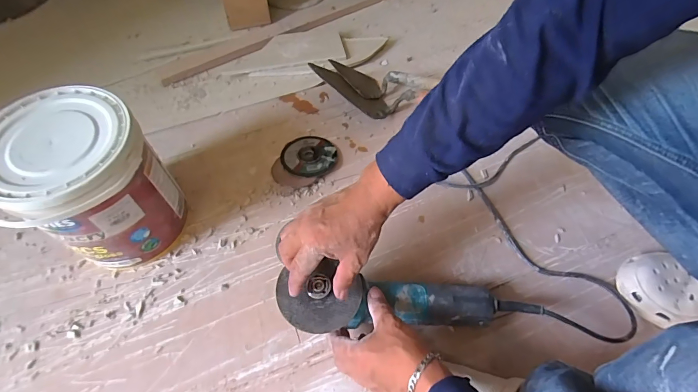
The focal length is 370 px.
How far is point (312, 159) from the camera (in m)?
0.66
